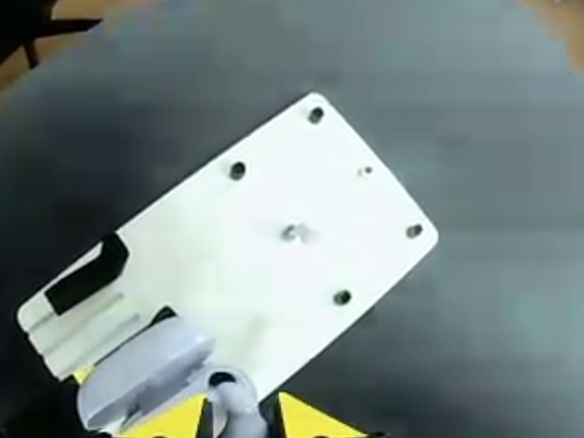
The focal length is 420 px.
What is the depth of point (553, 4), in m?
1.56
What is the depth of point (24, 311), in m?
0.28
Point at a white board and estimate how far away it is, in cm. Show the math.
Position in the image: (220, 253)
Edge pixels: (165, 194), (296, 370)
Size in pixels = √((296 − 165)² + (370 − 194)²) = 219 px
Actual size ≈ 15.9 cm
Depth = focal length × actual size ÷ size in pixels = 420 × 15.9 ÷ 219 = 30.5 cm
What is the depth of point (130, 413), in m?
0.12
